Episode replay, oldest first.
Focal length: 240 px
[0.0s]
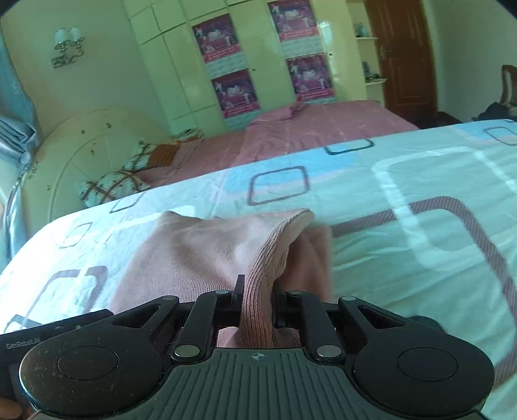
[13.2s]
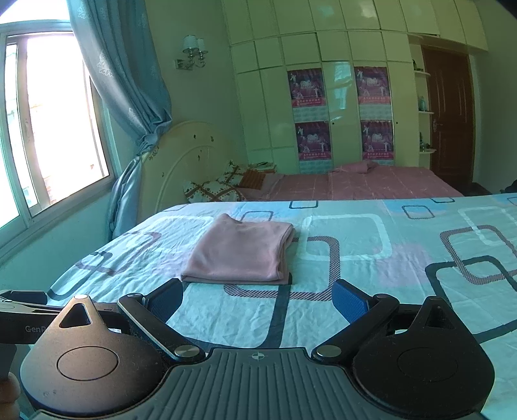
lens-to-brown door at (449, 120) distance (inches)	90.9
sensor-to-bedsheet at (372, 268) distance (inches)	19.4
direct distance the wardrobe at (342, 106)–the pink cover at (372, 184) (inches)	48.0
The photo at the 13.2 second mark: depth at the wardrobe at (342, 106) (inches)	91.8
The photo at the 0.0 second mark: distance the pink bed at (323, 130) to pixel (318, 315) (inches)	52.0
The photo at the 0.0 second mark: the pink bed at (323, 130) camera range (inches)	48.3
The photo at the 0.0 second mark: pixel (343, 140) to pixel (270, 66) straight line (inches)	57.5
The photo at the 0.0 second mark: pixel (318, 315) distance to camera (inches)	3.0
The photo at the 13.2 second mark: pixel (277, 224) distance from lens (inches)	27.6
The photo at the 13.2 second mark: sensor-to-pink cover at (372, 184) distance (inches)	64.5
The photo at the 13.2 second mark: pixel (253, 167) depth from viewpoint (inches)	107.9
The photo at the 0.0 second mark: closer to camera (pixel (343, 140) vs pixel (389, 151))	pixel (389, 151)
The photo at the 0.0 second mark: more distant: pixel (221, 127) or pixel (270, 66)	pixel (221, 127)
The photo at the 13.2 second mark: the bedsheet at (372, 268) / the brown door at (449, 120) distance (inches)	132.5
